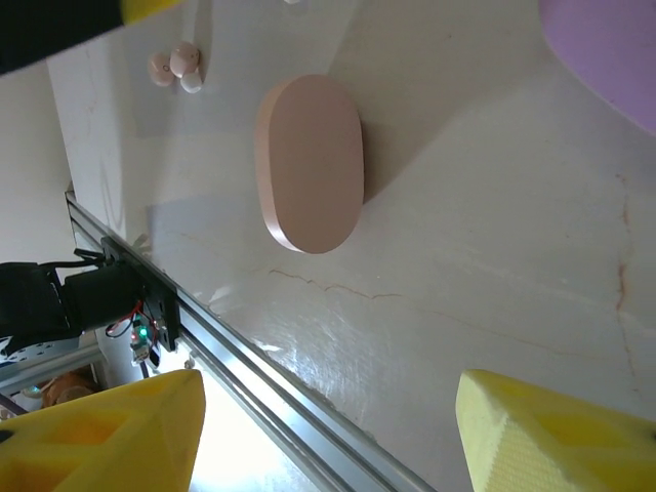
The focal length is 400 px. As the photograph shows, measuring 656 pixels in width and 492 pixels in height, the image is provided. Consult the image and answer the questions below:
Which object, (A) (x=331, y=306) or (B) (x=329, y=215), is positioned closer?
(B) (x=329, y=215)

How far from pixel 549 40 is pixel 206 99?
0.21 metres

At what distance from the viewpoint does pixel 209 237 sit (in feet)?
0.95

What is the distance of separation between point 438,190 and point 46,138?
0.67m

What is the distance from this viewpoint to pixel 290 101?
0.13 meters

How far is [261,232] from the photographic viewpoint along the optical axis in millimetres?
235

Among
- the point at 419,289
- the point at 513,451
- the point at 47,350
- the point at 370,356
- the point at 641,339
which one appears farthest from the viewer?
the point at 47,350

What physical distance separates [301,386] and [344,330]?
0.07 m

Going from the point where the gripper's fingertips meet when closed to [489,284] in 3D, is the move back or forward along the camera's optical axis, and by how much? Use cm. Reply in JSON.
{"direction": "forward", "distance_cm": 4.2}

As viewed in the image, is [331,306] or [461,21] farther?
[331,306]

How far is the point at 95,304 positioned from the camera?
40.1cm

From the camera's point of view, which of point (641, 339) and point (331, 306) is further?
point (331, 306)

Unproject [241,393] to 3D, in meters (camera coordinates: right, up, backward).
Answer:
(-0.067, -0.116, -0.316)

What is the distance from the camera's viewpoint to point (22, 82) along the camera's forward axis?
0.57 m

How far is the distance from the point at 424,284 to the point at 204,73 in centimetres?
18.4

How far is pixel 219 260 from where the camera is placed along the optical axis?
28.7 cm

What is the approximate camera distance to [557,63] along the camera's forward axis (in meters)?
0.11

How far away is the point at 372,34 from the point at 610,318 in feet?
0.40

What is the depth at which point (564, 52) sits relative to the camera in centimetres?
8.4

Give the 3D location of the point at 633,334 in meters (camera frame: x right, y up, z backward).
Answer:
(0.083, -0.024, -0.107)

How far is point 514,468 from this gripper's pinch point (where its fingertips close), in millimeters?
41

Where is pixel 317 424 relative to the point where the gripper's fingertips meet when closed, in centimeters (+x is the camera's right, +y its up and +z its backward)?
(-0.7, -7.4, -14.8)

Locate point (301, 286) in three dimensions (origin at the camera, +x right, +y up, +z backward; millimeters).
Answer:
(-13, -22, -218)

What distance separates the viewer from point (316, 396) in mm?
235

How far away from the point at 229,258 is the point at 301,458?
14.2 centimetres

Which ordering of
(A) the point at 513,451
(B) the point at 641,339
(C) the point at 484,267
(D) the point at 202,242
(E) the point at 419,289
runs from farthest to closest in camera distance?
(D) the point at 202,242 → (E) the point at 419,289 → (C) the point at 484,267 → (B) the point at 641,339 → (A) the point at 513,451

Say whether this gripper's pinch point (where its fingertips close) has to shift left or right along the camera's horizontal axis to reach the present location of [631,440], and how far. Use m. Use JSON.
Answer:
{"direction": "right", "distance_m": 0.046}
